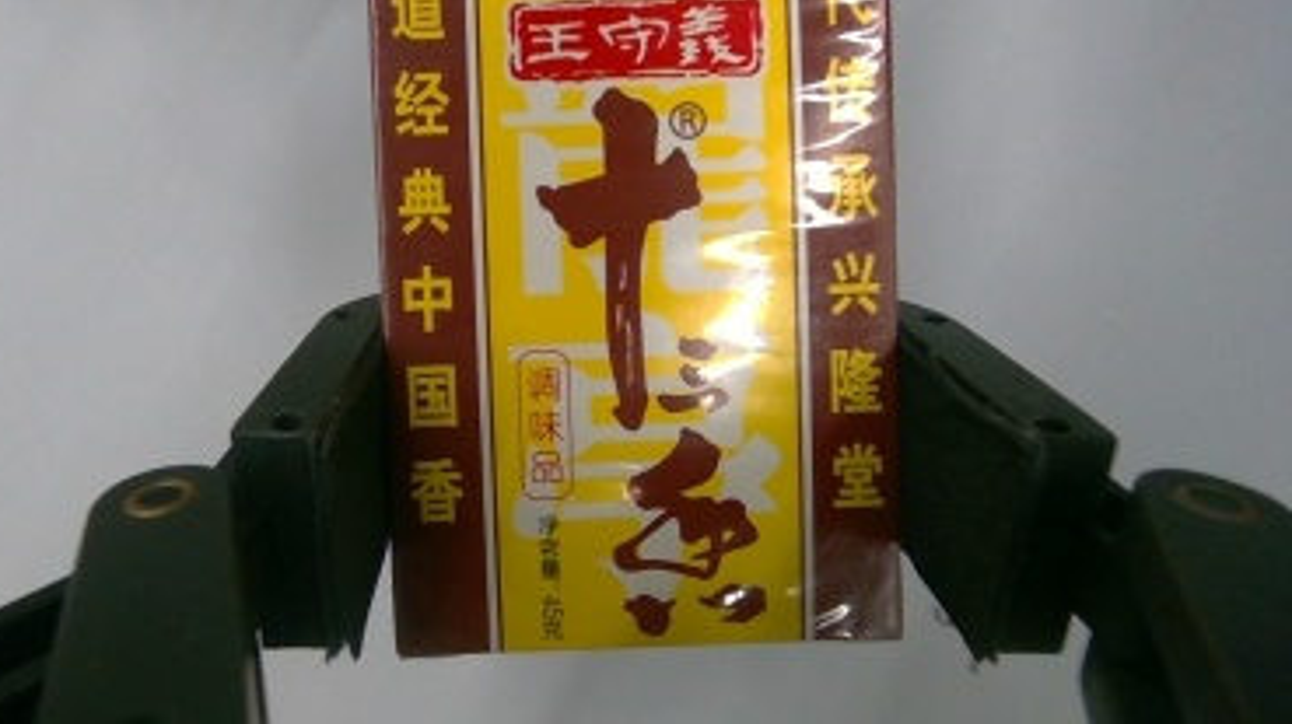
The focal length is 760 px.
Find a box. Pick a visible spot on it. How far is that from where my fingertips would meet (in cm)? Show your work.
Where the fingertips would meet: at (620, 347), depth ≈ 11.2 cm
Box: at (635, 36), depth ≈ 7.4 cm
Forward = object depth - fingertip depth = 7.4 - 11.2 = -3.8 cm
Right of the fingertips ≈ -0.2 cm
Down from the fingertips ≈ -3.3 cm
Total distance = √(forward² + right² + down²) = √((-3.8)² + (-0.2)² + (-3.3)²) = 5.0 cm
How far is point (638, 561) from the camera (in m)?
0.076
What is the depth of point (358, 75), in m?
0.206
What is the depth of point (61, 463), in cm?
20.7
